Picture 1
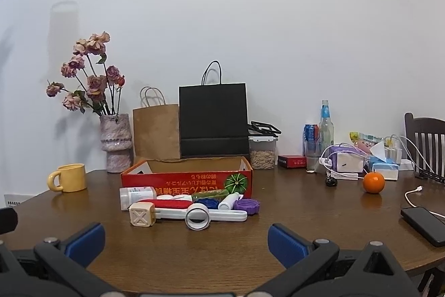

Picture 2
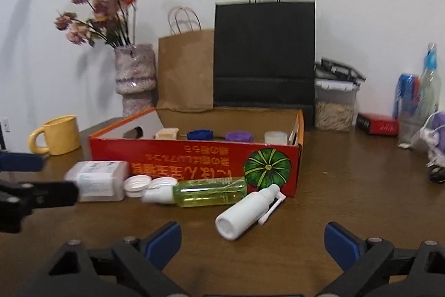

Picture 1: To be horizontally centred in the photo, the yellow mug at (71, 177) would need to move right.
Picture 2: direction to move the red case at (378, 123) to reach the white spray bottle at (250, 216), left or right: left
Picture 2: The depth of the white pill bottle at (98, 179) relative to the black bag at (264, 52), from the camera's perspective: closer.
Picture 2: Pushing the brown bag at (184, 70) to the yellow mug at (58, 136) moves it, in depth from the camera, closer
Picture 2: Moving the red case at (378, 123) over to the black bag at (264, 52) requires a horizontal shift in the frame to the left.
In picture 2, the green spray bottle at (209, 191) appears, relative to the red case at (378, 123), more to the left.
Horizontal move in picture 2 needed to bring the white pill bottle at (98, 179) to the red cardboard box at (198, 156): right.
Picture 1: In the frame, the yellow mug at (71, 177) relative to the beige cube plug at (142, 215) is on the left.
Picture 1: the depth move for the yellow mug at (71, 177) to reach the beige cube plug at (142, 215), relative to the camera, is closer
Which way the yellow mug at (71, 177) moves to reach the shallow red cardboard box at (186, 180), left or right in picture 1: right.
